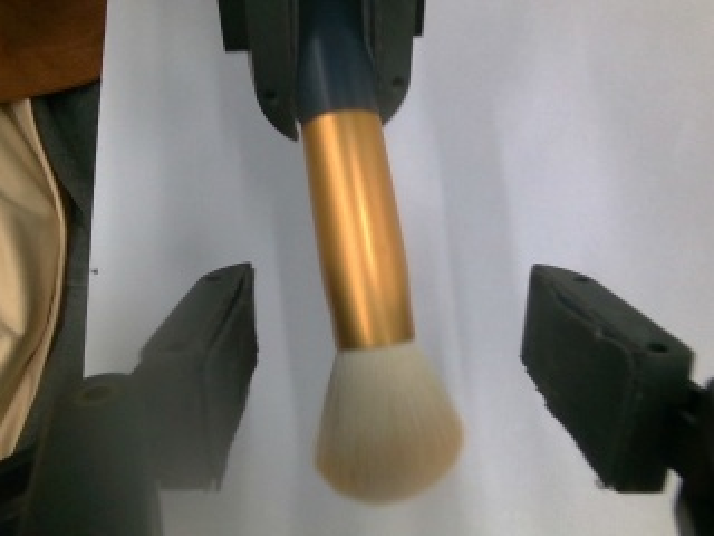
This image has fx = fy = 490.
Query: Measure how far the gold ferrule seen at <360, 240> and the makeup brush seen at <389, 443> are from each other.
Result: approx 3.9 cm
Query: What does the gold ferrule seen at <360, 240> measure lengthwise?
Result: 4.7 cm, roughly.
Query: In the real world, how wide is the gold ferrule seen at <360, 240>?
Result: Somewhere near 1.6 cm.
